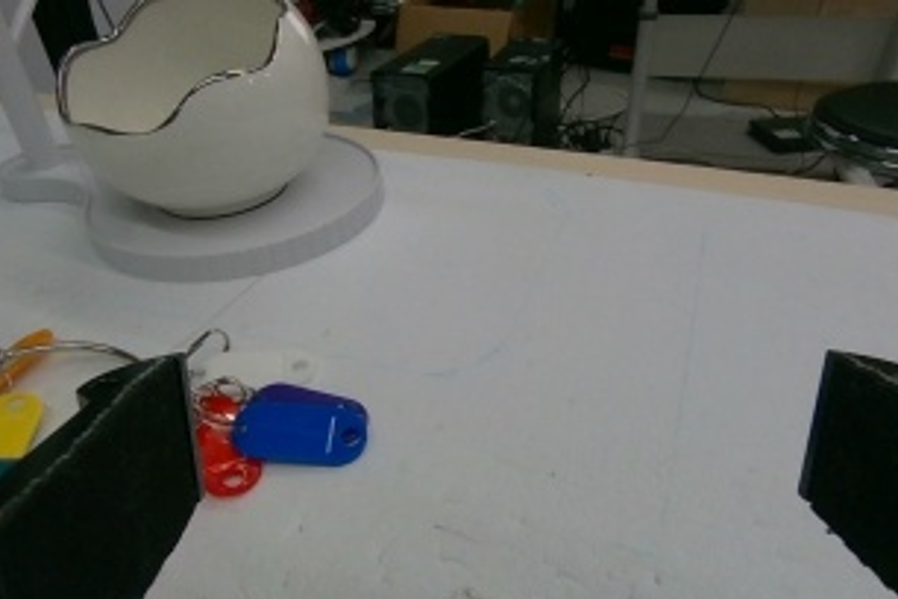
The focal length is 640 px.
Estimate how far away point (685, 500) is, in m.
0.202
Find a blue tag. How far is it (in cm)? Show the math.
Pixel: (300, 427)
Opposite edges: (236, 421), (365, 429)
Apparent size = sqrt((365 - 236)^2 + (429 - 421)^2) = 129 px
Actual size ≈ 4.5 cm
Distance = focal length * actual size / apparent size = 640 * 4.5 / 129 = 22.3 cm
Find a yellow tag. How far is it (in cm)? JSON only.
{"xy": [4, 427], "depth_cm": 22.9}
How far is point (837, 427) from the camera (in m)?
0.084
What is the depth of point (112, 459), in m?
0.070
